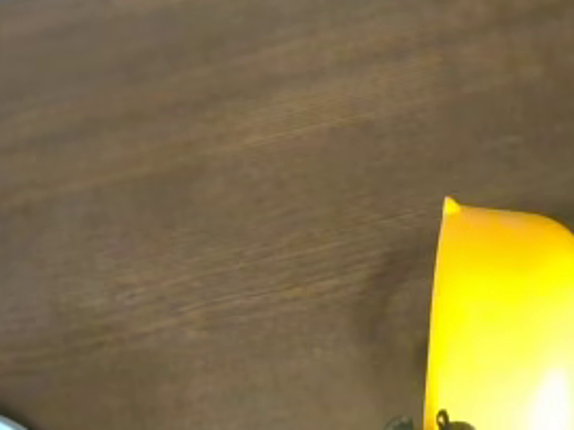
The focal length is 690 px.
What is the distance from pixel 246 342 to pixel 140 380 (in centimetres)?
6.1

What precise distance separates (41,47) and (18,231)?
0.405ft

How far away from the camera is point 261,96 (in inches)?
17.26

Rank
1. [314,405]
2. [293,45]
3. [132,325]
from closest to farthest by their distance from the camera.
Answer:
[314,405] → [132,325] → [293,45]

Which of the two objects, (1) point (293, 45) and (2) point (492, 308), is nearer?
(2) point (492, 308)

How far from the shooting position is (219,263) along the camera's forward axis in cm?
41.4

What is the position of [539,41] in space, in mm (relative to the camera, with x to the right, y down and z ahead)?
(156, -109, 405)

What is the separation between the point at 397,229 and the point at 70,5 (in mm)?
268

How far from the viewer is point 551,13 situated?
408mm

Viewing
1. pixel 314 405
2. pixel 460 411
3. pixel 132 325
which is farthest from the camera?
pixel 132 325

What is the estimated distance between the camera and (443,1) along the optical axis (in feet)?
1.404

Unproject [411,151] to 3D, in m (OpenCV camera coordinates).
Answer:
(0.075, -0.038, 0.405)

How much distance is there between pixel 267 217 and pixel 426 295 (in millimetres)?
104

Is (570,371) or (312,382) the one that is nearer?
(570,371)

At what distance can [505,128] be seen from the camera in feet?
1.295

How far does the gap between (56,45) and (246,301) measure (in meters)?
0.216

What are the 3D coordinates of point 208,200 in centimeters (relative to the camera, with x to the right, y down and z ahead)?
(-4.4, -0.9, 42.7)

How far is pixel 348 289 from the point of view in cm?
39.2

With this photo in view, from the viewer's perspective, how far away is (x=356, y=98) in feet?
1.388

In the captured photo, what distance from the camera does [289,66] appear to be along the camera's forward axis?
440 mm

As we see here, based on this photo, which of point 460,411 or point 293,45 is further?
point 293,45

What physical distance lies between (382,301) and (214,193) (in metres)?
0.120

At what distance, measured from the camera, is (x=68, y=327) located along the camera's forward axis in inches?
16.74
